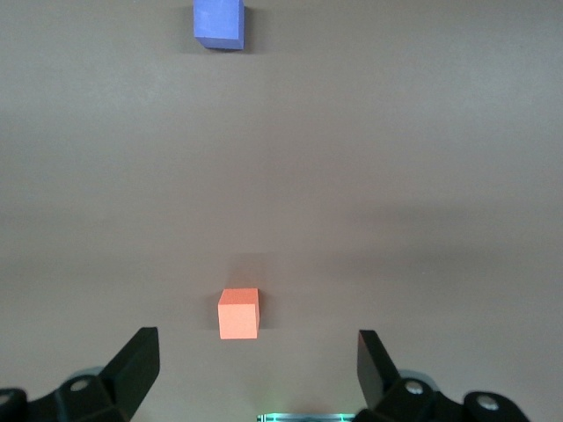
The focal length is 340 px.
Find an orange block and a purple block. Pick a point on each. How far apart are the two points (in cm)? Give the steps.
Orange block: at (238, 313), depth ≈ 54.9 cm
Purple block: at (218, 23), depth ≈ 44.4 cm
Offset in the image plane ≈ 41.2 cm
Depth offset = 54.9 - 44.4 = 10.5 cm
Total distance = √(offset in the image plane² + depth offset²) = √(41.2² + 10.5²) = 42.5 cm
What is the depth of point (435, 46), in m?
0.510
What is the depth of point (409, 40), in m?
0.508
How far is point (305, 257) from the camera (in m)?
0.589
